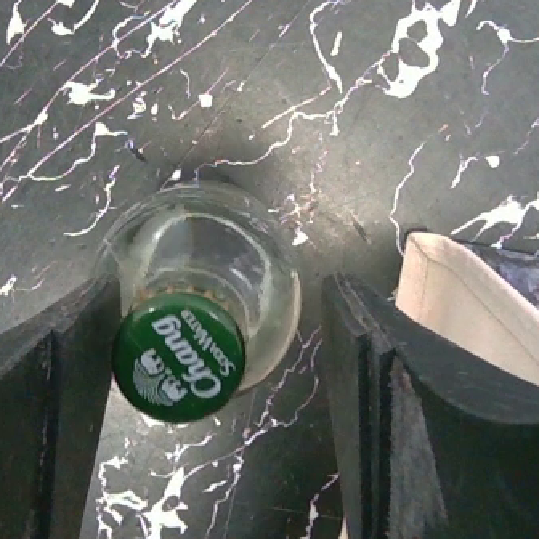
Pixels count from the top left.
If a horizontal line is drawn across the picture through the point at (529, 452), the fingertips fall above it.
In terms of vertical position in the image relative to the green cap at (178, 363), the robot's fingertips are further up.
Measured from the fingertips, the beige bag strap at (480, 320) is 12.7 cm away.
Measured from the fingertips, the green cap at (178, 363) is 2.8 cm away.
